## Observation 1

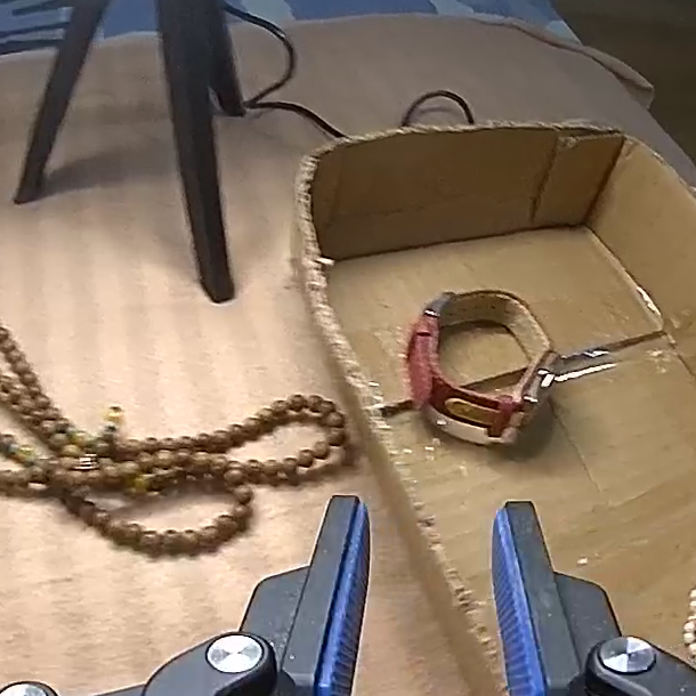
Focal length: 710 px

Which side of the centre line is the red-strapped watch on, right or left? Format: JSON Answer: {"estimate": "right"}
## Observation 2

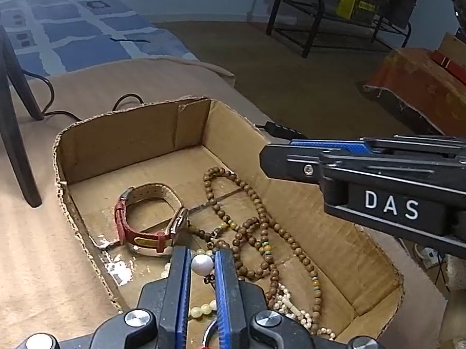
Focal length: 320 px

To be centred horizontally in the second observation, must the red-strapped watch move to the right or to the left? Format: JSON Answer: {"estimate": "right"}
